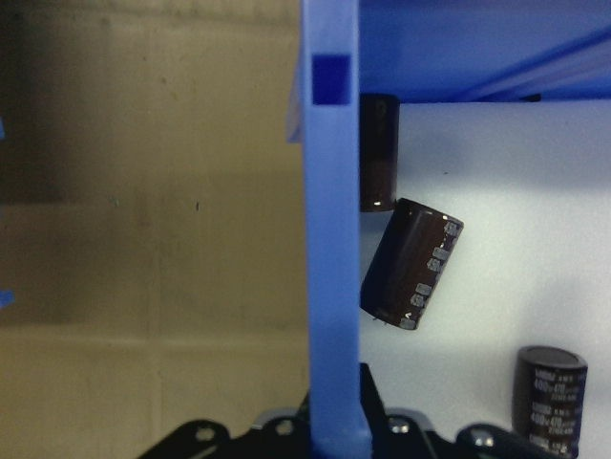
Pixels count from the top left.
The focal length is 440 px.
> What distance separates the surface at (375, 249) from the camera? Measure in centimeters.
Depth: 34.3 cm.
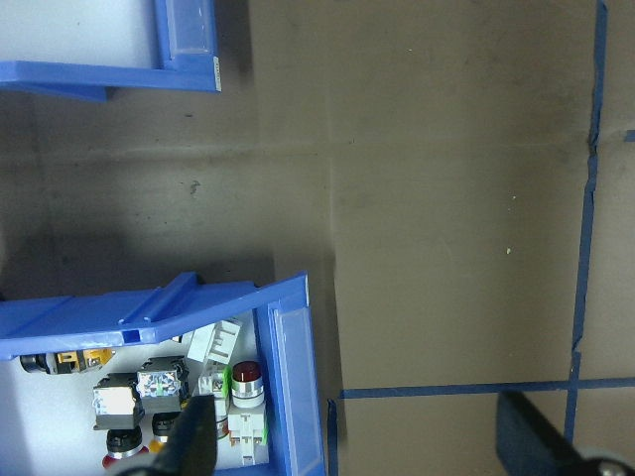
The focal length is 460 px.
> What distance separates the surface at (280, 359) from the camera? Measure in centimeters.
Depth: 35.3 cm.
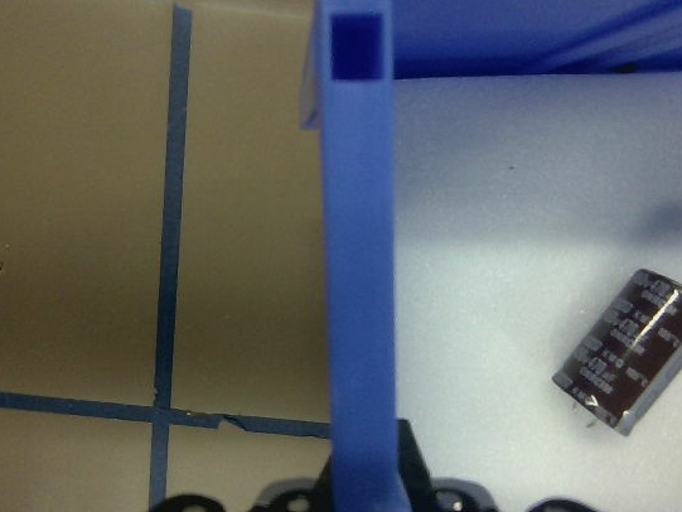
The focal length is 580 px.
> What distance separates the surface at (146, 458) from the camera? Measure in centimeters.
Depth: 35.2 cm.
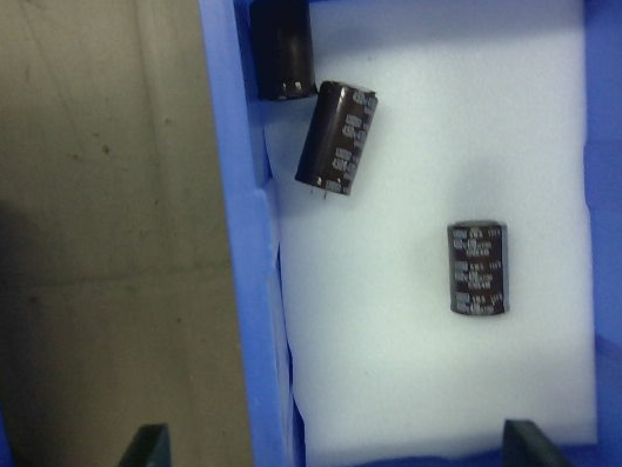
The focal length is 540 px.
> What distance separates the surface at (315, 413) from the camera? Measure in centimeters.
Depth: 31.3 cm.
